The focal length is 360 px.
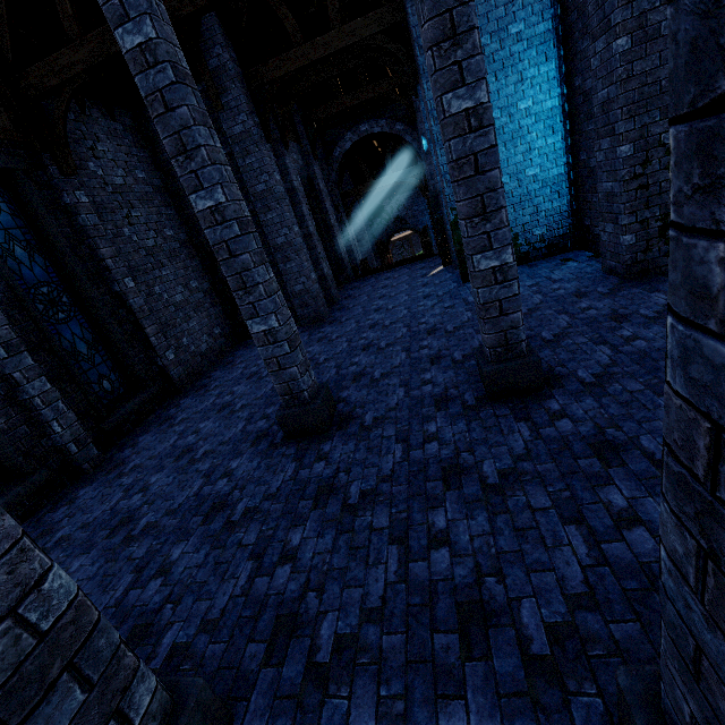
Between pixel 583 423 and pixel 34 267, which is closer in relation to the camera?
pixel 583 423

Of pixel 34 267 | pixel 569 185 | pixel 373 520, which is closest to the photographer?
pixel 373 520

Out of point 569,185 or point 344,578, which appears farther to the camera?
point 569,185

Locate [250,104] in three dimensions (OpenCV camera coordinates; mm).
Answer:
(-3025, -6987, 9828)

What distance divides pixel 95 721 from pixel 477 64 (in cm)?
550

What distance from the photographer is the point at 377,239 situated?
27969 mm

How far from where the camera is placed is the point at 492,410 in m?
4.71

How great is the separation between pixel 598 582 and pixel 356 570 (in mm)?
1863

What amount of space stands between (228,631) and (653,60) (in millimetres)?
9540

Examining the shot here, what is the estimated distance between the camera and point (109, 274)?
27.1 feet

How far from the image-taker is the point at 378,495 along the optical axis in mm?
3957

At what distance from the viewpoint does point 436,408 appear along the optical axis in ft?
16.9

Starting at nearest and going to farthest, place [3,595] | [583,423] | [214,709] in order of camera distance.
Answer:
[3,595], [214,709], [583,423]

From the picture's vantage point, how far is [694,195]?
71 centimetres

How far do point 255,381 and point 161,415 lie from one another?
2294mm

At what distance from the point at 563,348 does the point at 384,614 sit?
4579 mm

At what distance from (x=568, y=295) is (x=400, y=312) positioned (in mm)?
4101

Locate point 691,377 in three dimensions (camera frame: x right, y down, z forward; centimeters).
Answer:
(77, 4, 84)

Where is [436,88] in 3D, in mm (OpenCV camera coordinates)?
(750, -2764, 3662)

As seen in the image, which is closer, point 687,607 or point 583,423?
point 687,607

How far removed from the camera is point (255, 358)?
10305mm

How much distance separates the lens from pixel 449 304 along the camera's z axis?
30.9ft

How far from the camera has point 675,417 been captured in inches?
37.0
